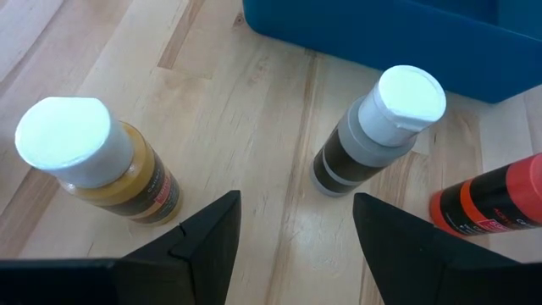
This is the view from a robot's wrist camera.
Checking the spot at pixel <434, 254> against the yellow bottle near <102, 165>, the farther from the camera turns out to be the yellow bottle near <102, 165>.
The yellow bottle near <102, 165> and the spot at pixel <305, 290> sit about 0.133 metres from each other.
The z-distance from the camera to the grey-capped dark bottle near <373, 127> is 0.110 metres.
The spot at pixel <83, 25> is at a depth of 0.218 metres.
